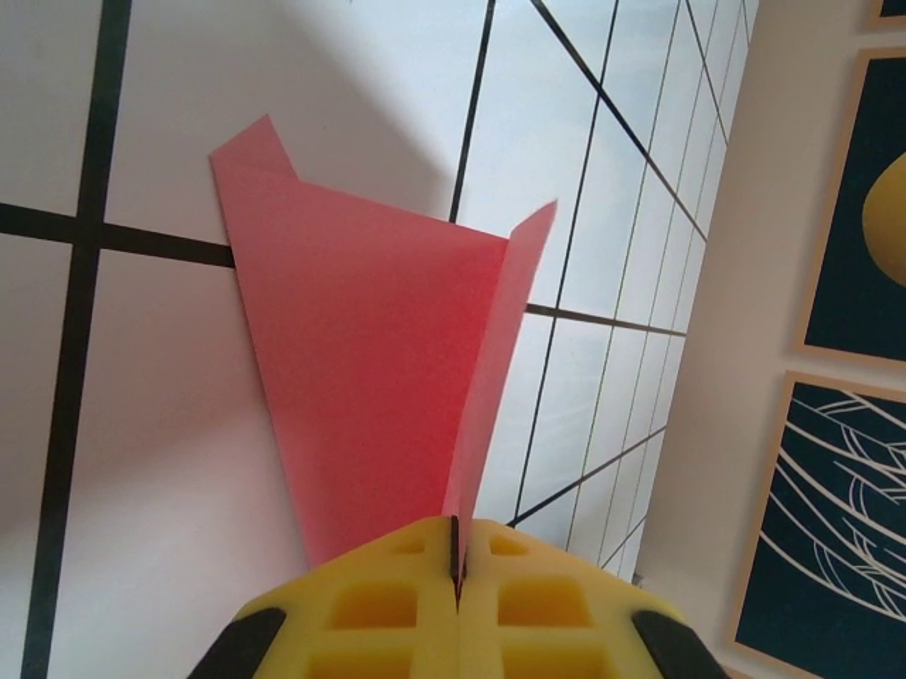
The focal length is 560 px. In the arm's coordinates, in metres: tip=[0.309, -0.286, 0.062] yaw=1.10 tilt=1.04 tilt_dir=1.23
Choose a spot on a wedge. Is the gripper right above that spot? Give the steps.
Wedge: pixel (354, 368)
Going straight down, the gripper lands at: (248, 460)
Error right in the image ≈ 0.022 m
Error up in the image ≈ 0.016 m
Image right, in the arm's axes = (cos(yaw), sin(yaw)) = (cos(1.10), sin(1.10)) = (0.454, 0.891)
Image up, in the arm's axes = (-sin(yaw), cos(yaw)) = (-0.891, 0.454)
Move = error right * image right + error up * image up = 0.022 * (0.454, 0.891) + 0.016 * (-0.891, 0.454) = (-0.004, 0.027) m
Goal = tip + move = (0.309, -0.286) + (-0.004, 0.027) = (0.305, -0.259) m
Length of the move = sqrt((-0.004)^2 + 0.027^2) = 0.027 m
Lined up (within 0.02 m)? 0.027 >= 0.02, so no
